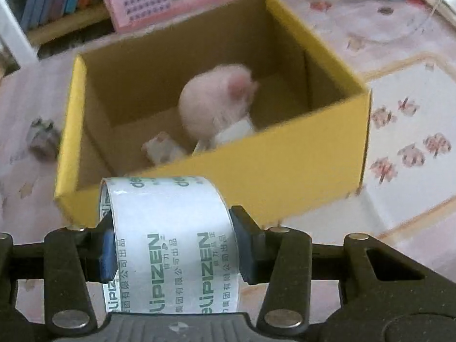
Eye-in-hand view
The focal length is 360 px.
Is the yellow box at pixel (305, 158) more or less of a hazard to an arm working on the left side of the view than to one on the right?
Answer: less
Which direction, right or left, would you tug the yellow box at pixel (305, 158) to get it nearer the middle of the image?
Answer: left
